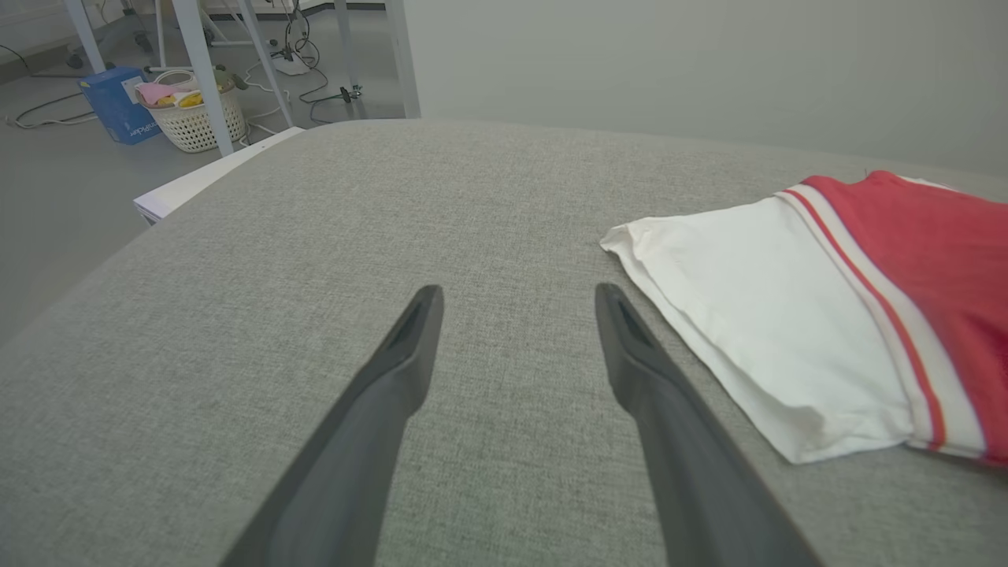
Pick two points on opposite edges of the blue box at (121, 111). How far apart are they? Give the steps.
Real size: about 21.4 cm
Edges: (108, 70), (132, 144)
Size in pixels = sqrt((132 - 108)^2 + (144 - 70)^2) = 78 px
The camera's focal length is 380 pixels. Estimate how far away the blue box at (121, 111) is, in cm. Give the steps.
Distance from the camera = focal length * real size / size in pixels = 380 * 21.4 / 78 = 104.3 cm
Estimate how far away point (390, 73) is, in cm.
159.0
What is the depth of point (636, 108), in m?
0.527
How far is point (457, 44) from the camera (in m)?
0.539
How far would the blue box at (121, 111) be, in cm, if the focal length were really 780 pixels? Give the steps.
Distance from the camera = focal length * real size / size in pixels = 780 * 21.4 / 78 = 214.0 cm
